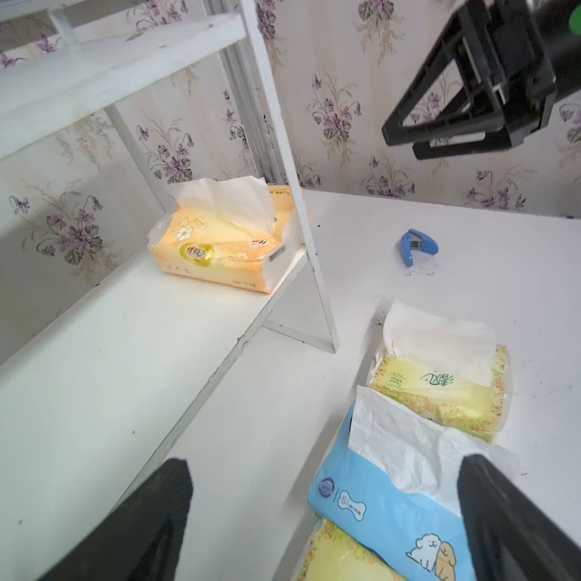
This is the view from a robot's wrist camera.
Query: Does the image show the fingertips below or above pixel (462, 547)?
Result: Above.
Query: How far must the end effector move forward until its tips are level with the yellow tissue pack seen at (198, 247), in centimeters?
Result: 20.3 cm.
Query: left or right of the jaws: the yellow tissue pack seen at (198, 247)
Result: Left.
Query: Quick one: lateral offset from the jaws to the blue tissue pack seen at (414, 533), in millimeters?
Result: Right: 65 mm.
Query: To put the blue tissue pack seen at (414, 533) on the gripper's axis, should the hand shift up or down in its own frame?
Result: Down.
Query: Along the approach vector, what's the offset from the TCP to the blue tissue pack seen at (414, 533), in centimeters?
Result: 7.5 cm.
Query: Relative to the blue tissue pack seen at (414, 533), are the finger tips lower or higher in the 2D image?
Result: Higher.
